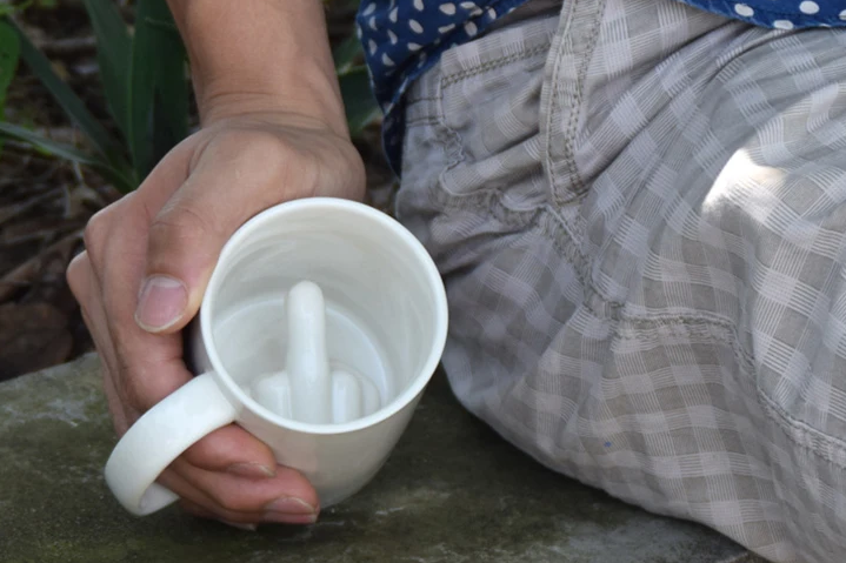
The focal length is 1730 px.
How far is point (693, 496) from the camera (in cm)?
59.3
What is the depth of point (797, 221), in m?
0.512
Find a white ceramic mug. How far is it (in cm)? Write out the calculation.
Pixel: (312, 372)
Opposite edges: (128, 510), (418, 242)
Apparent size = √((418 − 128)² + (510 − 242)²) = 395 px
Physical size ≈ 12.6 cm
Depth = focal length × physical size / apparent size = 1730 × 12.6 / 395 = 55.2 cm
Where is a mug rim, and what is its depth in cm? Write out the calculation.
Pixel: (401, 394)
Opposite edges: (201, 305), (446, 328)
Apparent size = √((446 − 201)² + (328 − 305)²) = 246 px
Physical size ≈ 7.6 cm
Depth = focal length × physical size / apparent size = 1730 × 7.6 / 246 = 53.4 cm
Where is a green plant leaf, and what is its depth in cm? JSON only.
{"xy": [55, 151], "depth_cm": 83.4}
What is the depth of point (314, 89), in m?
0.636
